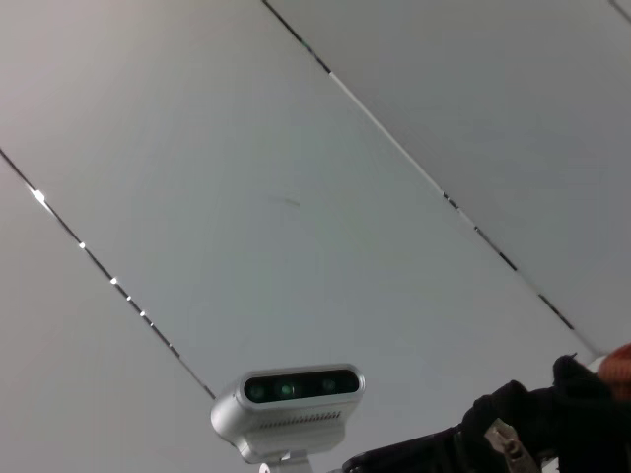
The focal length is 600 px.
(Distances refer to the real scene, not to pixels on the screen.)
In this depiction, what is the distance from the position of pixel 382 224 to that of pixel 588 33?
383mm

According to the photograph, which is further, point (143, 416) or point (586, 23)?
point (143, 416)

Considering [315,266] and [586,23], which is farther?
[315,266]

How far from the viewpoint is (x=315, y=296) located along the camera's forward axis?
0.776 meters

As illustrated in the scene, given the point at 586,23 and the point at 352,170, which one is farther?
the point at 352,170

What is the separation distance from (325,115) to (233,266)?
245mm

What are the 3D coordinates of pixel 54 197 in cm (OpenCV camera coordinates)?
(-33.9, -5.1, 76.2)

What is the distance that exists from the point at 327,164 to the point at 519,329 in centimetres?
33.8

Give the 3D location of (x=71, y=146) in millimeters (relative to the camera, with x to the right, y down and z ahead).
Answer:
(-323, -118, 775)

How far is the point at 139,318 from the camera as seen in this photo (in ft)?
2.454

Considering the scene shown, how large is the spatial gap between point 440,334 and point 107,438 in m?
0.430

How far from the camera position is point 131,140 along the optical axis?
786 mm

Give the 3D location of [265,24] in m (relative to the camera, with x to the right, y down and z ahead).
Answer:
(-0.079, -0.298, 0.836)

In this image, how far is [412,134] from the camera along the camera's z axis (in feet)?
2.572

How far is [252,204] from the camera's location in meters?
0.790

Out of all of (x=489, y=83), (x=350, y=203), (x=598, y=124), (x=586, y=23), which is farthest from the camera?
(x=350, y=203)

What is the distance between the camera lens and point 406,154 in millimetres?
825

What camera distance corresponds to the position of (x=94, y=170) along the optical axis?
77.4cm

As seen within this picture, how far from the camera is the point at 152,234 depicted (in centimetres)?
76.8

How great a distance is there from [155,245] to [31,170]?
0.182 m

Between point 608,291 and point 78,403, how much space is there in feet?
2.075

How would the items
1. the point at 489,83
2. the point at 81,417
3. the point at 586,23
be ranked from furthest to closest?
1. the point at 81,417
2. the point at 489,83
3. the point at 586,23

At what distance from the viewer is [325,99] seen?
0.831 meters
